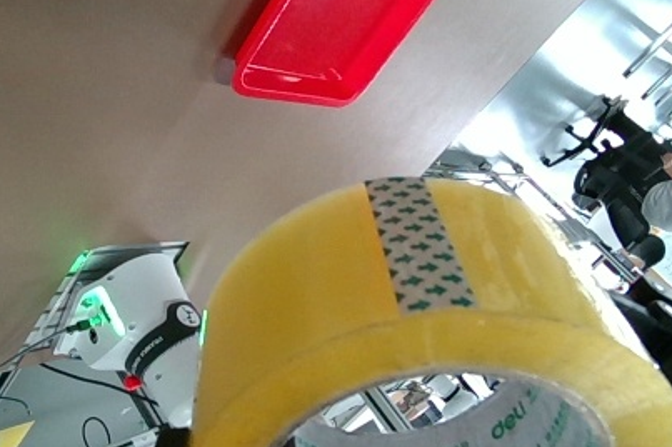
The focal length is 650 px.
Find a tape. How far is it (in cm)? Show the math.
Position in the image: (394, 279)
Opposite edges: (200, 381), (666, 381)
Size in pixels = 666 - 200 = 466 px
Real size: about 9.3 cm
Depth = focal length * real size / size in pixels = 650 * 9.3 / 466 = 13.0 cm
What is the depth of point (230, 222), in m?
1.058
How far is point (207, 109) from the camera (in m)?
0.791
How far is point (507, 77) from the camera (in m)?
1.313
